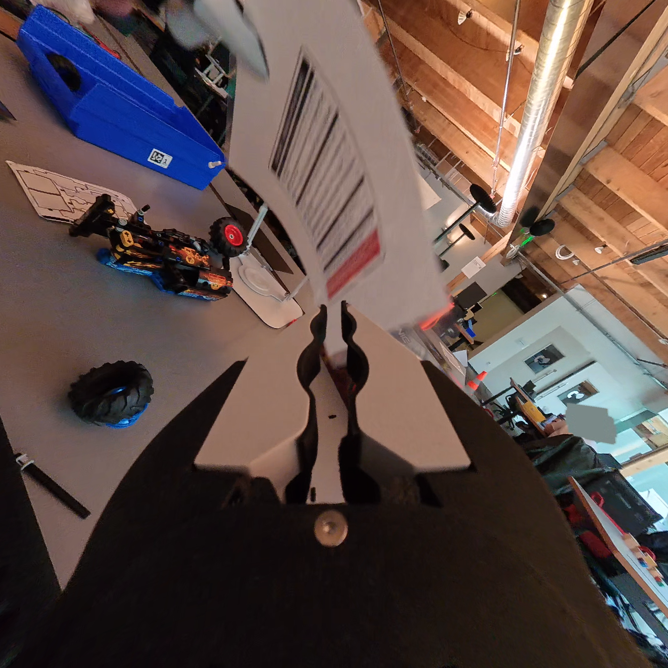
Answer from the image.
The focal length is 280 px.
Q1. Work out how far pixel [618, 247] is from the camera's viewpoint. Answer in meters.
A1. Approximately 4.335 meters.

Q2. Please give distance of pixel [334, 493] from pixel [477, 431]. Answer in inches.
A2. approx 14.2 inches

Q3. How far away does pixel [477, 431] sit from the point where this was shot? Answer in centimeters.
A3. It's roughly 7.1 centimeters from the lens.

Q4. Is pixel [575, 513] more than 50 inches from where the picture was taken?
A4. yes

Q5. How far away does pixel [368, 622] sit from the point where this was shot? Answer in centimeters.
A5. The camera is 4.0 centimeters from pixel [368, 622].

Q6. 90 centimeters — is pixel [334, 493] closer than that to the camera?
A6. yes

